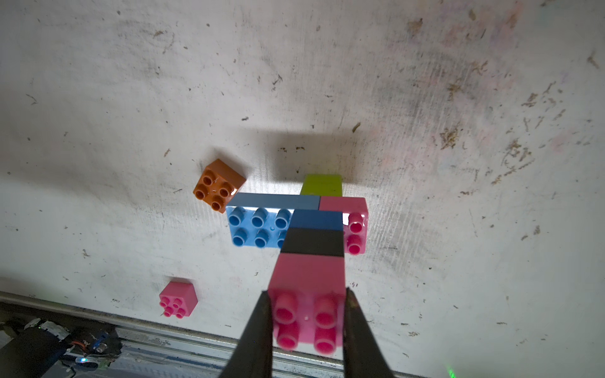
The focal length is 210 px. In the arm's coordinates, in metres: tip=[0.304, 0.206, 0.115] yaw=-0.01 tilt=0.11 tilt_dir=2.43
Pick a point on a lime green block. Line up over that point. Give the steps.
Lime green block: pixel (322, 185)
Going straight down, the gripper lands at: (309, 304)
Error right in the picture ≈ 0.003 m
Error up in the picture ≈ 0.016 m
Picture right, in the arm's axes = (cos(yaw), sin(yaw)) = (cos(-0.01), sin(-0.01)) = (1.000, -0.010)
Picture up, in the arm's axes = (-sin(yaw), cos(yaw)) = (0.010, 1.000)
Move = error right · picture right + error up · picture up = 0.003 · (1.000, -0.010) + 0.016 · (0.010, 1.000) = (0.003, 0.016) m
Target = tip + move = (0.304, 0.206) + (0.003, 0.016) = (0.307, 0.222) m
Distance to move = √(0.003² + 0.016²) = 0.016 m
Lined up already (within 0.02 m)? 0.016 < 0.02, so yes
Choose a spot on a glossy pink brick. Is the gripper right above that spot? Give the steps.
Glossy pink brick: pixel (306, 271)
Going straight down, the gripper lands at: (309, 304)
Error right in the picture ≈ -0.001 m
Error up in the picture ≈ 0.016 m
Picture right, in the arm's axes = (cos(yaw), sin(yaw)) = (cos(-0.01), sin(-0.01)) = (1.000, -0.010)
Picture up, in the arm's axes = (-sin(yaw), cos(yaw)) = (0.010, 1.000)
Move = error right · picture right + error up · picture up = -0.001 · (1.000, -0.010) + 0.016 · (0.010, 1.000) = (-0.001, 0.016) m
Target = tip + move = (0.304, 0.206) + (-0.001, 0.016) = (0.303, 0.222) m
Distance to move = √((-0.001)² + 0.016²) = 0.016 m
Lined up (within 0.02 m)? 0.016 < 0.02, so yes
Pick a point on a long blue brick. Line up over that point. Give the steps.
Long blue brick: pixel (258, 226)
Going straight down, the gripper lands at: (309, 304)
Error right in the picture ≈ -0.039 m
Error up in the picture ≈ 0.004 m
Picture right, in the arm's axes = (cos(yaw), sin(yaw)) = (cos(-0.01), sin(-0.01)) = (1.000, -0.010)
Picture up, in the arm's axes = (-sin(yaw), cos(yaw)) = (0.010, 1.000)
Move = error right · picture right + error up · picture up = -0.039 · (1.000, -0.010) + 0.004 · (0.010, 1.000) = (-0.039, 0.004) m
Target = tip + move = (0.304, 0.206) + (-0.039, 0.004) = (0.265, 0.210) m
Distance to move = √((-0.039)² + 0.004²) = 0.039 m
Lined up already (within 0.02 m)? 0.039 ≥ 0.02, so no
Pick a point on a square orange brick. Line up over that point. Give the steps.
Square orange brick: pixel (218, 186)
Going straight down, the gripper lands at: (309, 304)
Error right in the picture ≈ -0.087 m
Error up in the picture ≈ 0.012 m
Picture right, in the arm's axes = (cos(yaw), sin(yaw)) = (cos(-0.01), sin(-0.01)) = (1.000, -0.010)
Picture up, in the arm's axes = (-sin(yaw), cos(yaw)) = (0.010, 1.000)
Move = error right · picture right + error up · picture up = -0.087 · (1.000, -0.010) + 0.012 · (0.010, 1.000) = (-0.087, 0.013) m
Target = tip + move = (0.304, 0.206) + (-0.087, 0.013) = (0.217, 0.219) m
Distance to move = √((-0.087)² + 0.013²) = 0.088 m
Lined up already (within 0.02 m)? 0.088 ≥ 0.02, so no
